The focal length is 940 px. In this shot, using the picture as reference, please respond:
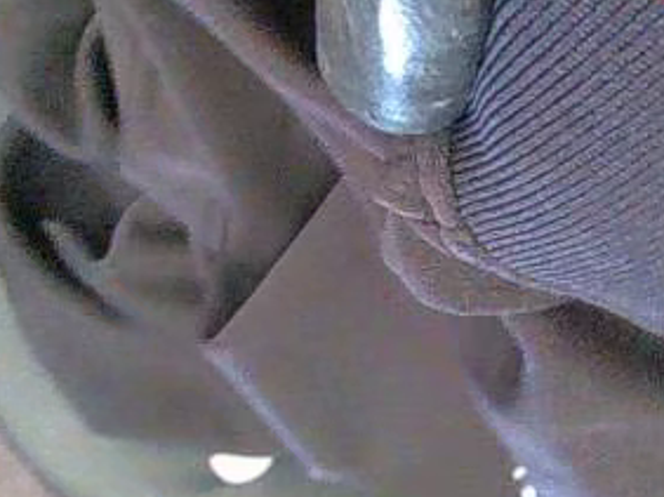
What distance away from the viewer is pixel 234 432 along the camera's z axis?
274 mm

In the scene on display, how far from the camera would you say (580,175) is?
71 millimetres

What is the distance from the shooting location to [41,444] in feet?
1.04

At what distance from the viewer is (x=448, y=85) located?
71 mm

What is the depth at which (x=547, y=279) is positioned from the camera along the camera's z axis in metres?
0.09

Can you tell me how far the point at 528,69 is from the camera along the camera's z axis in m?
0.07

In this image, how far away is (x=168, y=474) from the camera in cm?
30.3

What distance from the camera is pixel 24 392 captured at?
0.32 meters

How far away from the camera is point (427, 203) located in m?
0.09
